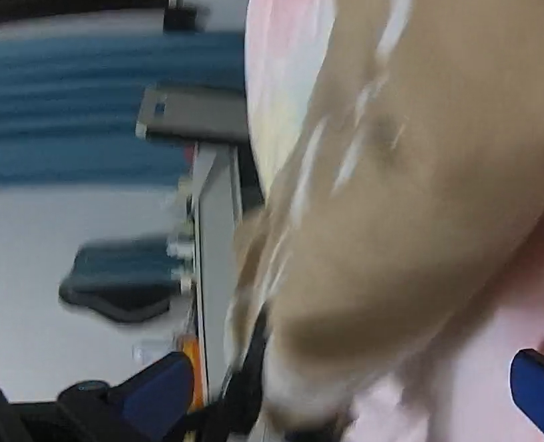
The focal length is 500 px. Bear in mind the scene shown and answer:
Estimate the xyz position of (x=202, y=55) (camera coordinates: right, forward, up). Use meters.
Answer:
(-0.276, 1.790, 0.624)

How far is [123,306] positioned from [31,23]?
1.22 m

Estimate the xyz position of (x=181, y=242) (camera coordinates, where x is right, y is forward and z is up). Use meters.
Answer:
(-0.365, 1.959, -0.081)

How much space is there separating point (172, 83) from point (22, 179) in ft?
2.98

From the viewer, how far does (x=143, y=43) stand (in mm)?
1720

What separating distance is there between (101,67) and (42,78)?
10.29 inches

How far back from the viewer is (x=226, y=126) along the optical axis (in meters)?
1.53

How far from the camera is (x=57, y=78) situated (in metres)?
1.79

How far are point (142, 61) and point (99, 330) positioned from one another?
102.8cm

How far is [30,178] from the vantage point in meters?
2.15

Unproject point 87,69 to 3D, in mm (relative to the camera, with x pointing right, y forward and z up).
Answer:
(-735, 1775, 586)

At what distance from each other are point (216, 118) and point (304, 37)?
116.0cm

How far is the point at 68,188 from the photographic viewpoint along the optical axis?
7.330 feet

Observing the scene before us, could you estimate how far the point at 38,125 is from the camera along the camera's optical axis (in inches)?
77.36

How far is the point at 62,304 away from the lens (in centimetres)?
185.4

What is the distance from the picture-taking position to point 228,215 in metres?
1.67

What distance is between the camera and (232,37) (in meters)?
1.79

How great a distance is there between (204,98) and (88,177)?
852 millimetres
